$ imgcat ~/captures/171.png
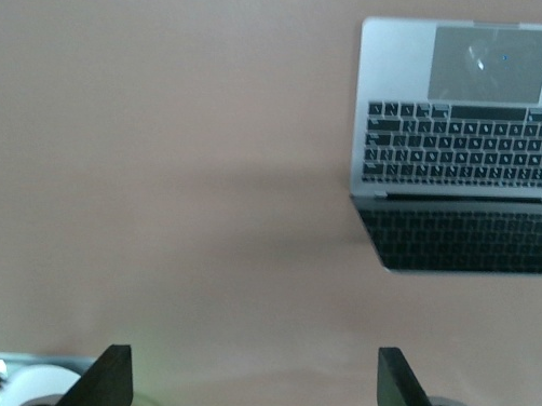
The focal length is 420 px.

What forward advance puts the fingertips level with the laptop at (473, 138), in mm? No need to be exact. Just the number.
359
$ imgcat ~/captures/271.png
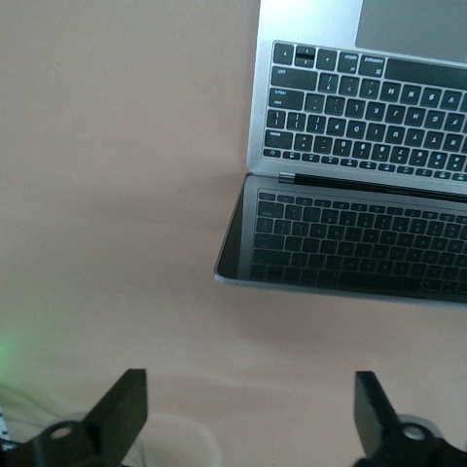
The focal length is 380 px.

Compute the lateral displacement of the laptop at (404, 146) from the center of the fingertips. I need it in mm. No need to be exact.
right 134
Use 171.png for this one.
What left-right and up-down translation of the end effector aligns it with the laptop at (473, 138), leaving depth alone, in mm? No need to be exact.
right 244, up 103
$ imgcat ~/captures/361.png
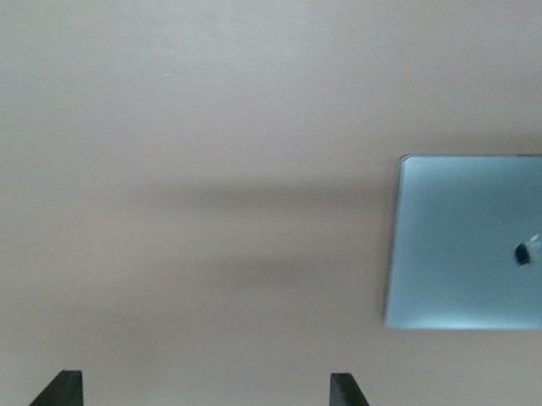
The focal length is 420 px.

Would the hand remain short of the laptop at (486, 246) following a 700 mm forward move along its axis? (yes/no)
no
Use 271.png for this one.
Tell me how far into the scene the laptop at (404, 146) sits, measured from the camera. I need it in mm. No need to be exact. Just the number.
361
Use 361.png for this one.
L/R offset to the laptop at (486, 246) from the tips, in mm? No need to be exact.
right 299
